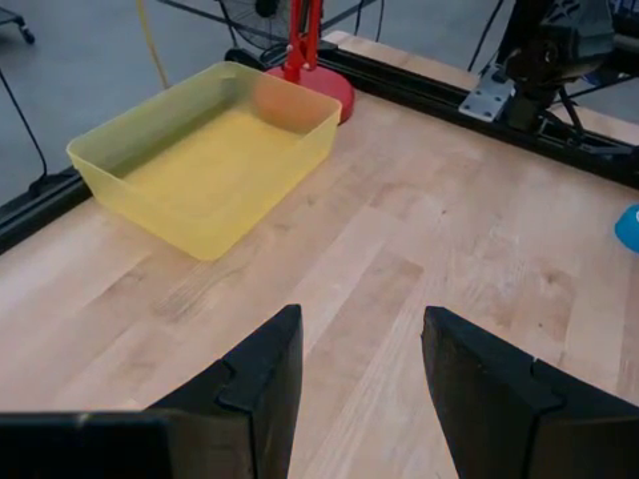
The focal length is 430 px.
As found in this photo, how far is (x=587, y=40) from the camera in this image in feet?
1.631

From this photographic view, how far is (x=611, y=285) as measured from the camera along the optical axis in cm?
43.6

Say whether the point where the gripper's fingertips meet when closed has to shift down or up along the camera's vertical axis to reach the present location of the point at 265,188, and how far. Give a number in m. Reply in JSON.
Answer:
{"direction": "up", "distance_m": 0.071}

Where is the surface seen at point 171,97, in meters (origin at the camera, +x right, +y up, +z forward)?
(-0.177, 0.169, 0.515)

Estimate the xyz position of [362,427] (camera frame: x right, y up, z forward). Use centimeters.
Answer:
(3.2, -14.1, 32.1)

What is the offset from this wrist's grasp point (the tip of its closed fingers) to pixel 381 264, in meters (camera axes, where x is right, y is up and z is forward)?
(0.052, -0.005, 0.325)

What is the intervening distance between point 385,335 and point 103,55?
282.4cm

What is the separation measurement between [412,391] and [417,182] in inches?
10.60

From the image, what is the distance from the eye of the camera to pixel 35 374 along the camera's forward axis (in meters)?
0.331

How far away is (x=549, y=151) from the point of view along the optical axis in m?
0.581

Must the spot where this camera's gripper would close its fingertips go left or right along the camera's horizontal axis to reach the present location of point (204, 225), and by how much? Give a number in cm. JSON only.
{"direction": "left", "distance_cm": 11.0}

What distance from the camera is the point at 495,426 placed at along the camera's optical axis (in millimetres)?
69

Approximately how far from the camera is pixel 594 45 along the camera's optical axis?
502 mm

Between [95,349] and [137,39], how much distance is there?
2.916m

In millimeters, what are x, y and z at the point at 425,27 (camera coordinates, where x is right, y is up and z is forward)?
(733, 1473, 2991)

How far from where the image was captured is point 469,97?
2.075 ft

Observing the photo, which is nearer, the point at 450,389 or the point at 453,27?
the point at 450,389

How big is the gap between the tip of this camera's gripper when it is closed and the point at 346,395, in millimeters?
250

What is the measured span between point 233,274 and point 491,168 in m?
0.363

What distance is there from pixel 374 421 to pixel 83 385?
0.225 m

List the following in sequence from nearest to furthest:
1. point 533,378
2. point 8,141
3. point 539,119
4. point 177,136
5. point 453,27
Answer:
point 533,378
point 177,136
point 539,119
point 8,141
point 453,27

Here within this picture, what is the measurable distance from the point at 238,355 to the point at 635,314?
18.36 inches

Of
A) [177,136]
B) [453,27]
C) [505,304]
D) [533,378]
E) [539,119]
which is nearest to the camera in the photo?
[533,378]

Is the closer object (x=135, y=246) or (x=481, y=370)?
(x=481, y=370)

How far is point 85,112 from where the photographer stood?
2121 millimetres

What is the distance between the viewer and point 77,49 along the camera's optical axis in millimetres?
2578

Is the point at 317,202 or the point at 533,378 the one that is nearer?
the point at 533,378
